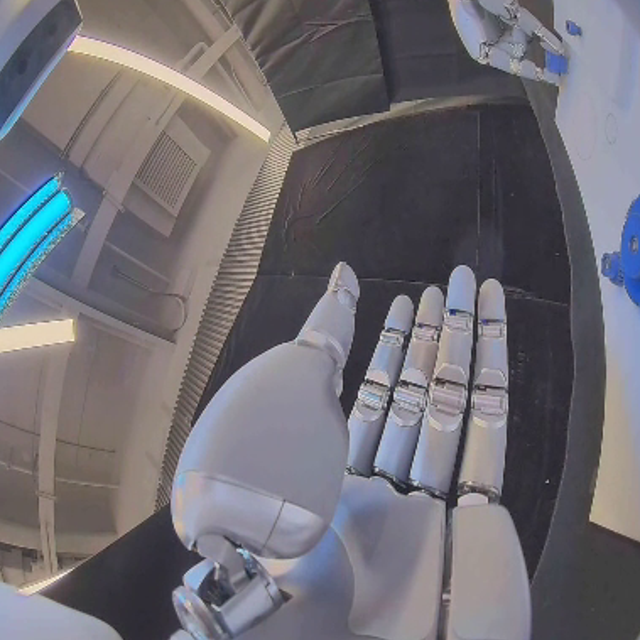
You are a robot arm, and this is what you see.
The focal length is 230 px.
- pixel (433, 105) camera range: 36.2 in.
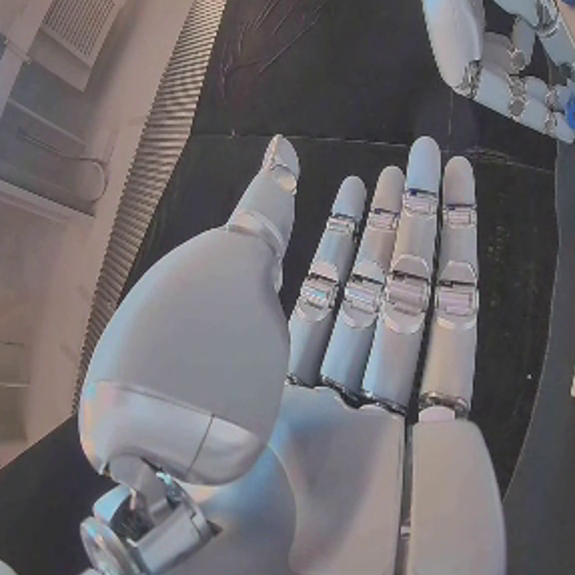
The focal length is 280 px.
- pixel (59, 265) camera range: 59.1 in.
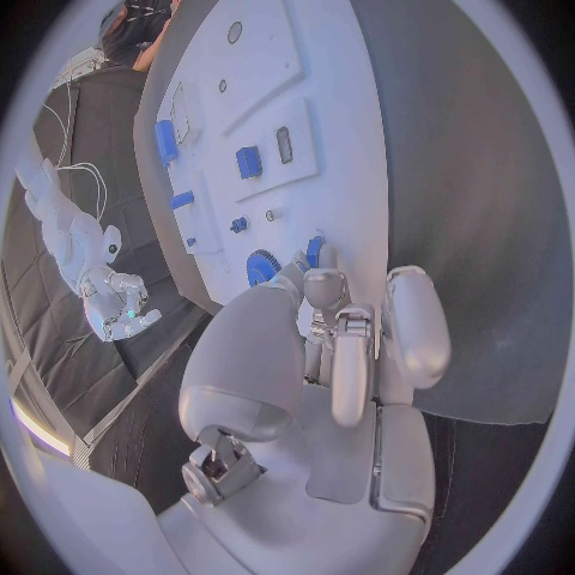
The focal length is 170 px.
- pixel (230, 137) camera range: 5.6 in.
